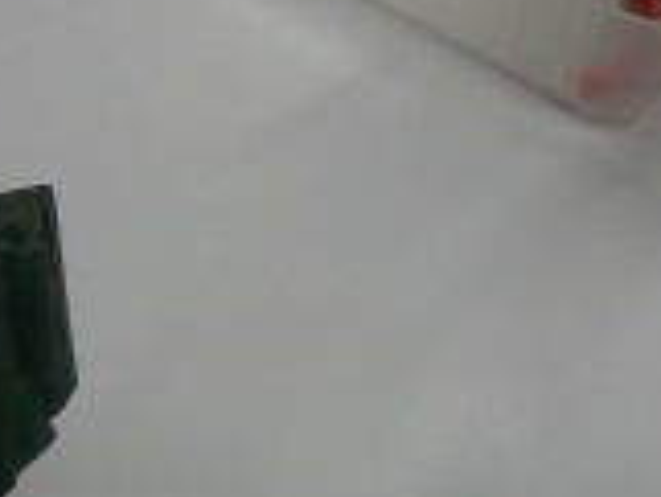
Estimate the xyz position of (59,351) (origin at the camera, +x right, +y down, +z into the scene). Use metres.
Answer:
(-0.026, 0.010, 0.090)

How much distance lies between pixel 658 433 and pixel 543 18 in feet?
0.53

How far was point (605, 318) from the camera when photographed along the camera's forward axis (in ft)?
0.87

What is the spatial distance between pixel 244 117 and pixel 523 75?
0.374 feet

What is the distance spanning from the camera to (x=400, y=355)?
0.801 ft

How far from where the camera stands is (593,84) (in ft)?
1.07

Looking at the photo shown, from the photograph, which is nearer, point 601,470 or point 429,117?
point 601,470

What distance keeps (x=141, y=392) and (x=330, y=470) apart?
50 millimetres

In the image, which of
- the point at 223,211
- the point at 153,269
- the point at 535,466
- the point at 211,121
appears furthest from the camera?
the point at 211,121

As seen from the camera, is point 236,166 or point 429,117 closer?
point 236,166

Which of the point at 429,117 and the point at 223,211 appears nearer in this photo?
the point at 223,211

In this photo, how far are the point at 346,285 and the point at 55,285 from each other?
0.573 ft

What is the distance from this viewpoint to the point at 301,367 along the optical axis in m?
0.24

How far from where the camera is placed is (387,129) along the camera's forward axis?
31.5 centimetres

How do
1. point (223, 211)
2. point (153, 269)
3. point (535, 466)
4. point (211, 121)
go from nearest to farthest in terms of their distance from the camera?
point (535, 466)
point (153, 269)
point (223, 211)
point (211, 121)

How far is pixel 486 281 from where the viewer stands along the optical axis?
270 millimetres

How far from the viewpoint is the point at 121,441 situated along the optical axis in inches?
8.41

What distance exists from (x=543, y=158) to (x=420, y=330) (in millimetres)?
101

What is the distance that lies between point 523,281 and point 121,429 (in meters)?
0.13

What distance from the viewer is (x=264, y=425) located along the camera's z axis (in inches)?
8.77

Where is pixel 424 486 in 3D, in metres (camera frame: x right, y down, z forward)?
(0.023, 0.057, 0.217)

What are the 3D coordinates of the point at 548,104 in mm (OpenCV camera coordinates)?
(86, -57, 343)

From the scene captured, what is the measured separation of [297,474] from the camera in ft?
0.70
